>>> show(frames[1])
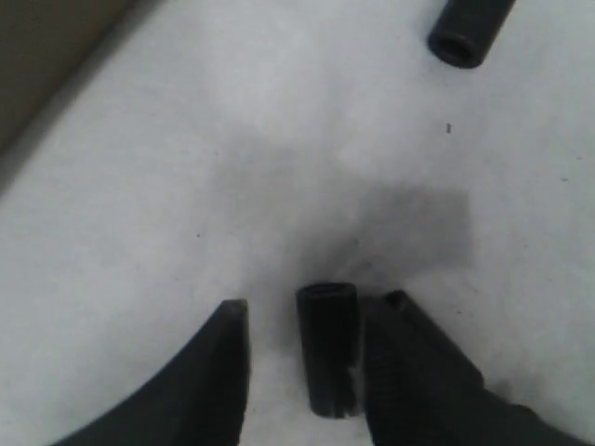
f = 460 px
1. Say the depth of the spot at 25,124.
13.3 cm
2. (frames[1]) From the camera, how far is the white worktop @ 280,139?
14.6 cm
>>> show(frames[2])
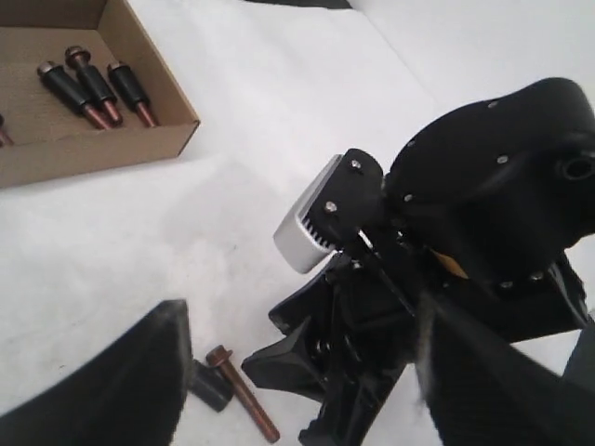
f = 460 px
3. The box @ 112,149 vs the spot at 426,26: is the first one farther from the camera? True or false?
false
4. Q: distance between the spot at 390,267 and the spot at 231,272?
18.7 cm
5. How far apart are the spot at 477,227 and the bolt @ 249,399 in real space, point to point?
21.1 cm
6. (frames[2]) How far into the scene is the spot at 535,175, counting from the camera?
15.5 cm
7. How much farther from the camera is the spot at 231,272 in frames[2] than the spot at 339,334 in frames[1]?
23.0 cm
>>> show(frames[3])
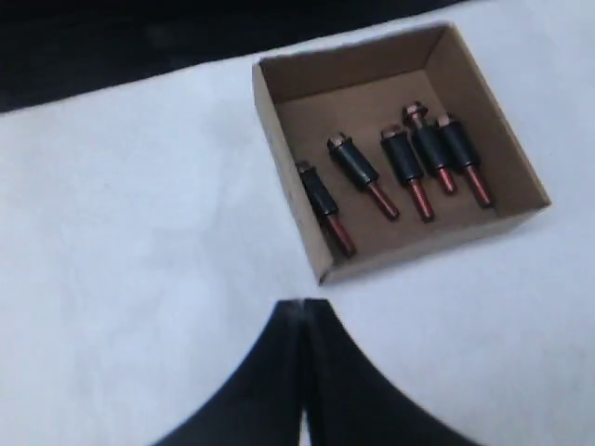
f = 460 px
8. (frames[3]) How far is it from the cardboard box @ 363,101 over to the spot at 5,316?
28.3 cm
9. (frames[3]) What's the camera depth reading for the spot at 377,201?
32.4 cm
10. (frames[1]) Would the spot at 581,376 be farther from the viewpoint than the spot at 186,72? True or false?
true
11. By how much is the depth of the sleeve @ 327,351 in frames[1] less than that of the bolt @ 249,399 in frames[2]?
17.7 cm
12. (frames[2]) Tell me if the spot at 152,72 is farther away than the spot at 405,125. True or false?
false
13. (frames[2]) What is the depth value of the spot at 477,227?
16.5 cm
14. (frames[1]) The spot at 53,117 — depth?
13.4 cm
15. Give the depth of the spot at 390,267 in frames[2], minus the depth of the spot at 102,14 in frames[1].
6.6 cm
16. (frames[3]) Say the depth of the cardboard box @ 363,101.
35.7 cm
